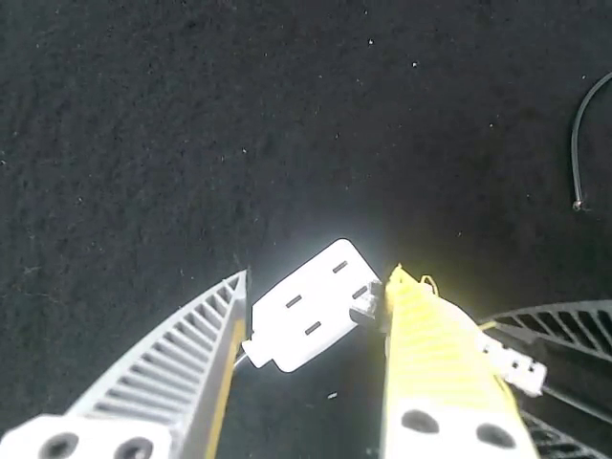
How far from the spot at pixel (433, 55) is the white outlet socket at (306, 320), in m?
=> 0.145 m
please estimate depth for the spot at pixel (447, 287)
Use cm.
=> 18.3 cm
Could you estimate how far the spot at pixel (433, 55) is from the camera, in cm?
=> 21.5 cm
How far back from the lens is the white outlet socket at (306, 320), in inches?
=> 6.3 in
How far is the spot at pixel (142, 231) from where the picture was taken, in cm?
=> 18.5 cm
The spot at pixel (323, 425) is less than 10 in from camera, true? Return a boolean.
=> true
